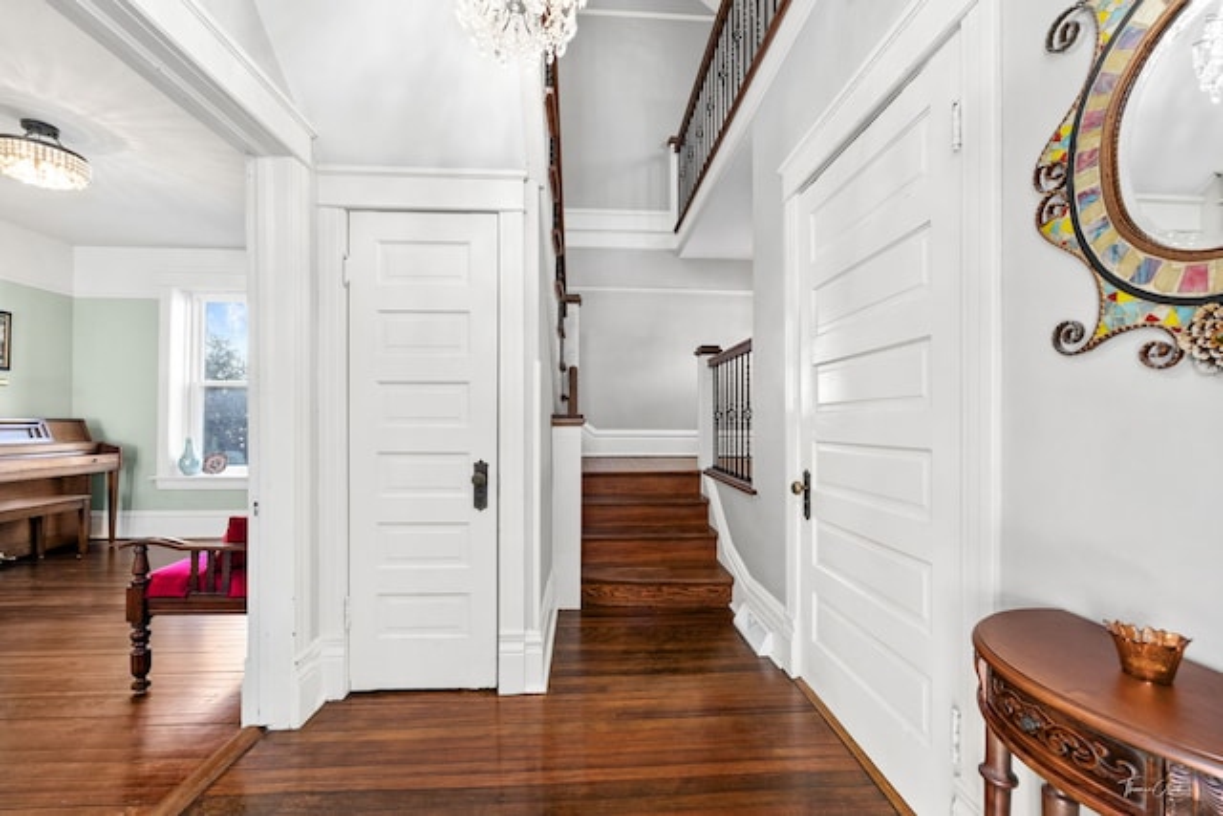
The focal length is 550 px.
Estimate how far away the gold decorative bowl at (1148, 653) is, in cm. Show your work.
Edge pixels: (1106, 623), (1190, 643)
Real size ~ 12.1 cm
Apparent size = sqrt((1190 - 1106)**2 + (643 - 623)**2) = 86 px
Depth = focal length * real size / apparent size = 550 * 12.1 / 86 = 77.4 cm
